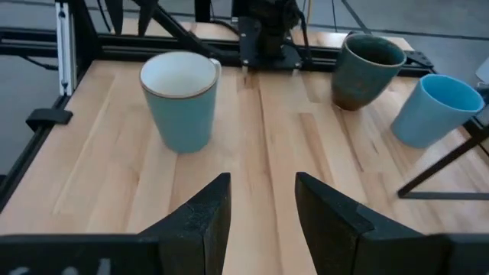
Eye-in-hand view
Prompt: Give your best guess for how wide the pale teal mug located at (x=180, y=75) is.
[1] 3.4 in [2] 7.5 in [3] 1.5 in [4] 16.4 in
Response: 1

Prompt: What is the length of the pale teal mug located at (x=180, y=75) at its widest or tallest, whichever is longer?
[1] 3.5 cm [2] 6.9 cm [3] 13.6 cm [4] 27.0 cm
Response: 3

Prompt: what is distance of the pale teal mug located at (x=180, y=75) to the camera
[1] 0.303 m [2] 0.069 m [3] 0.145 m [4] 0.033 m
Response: 1

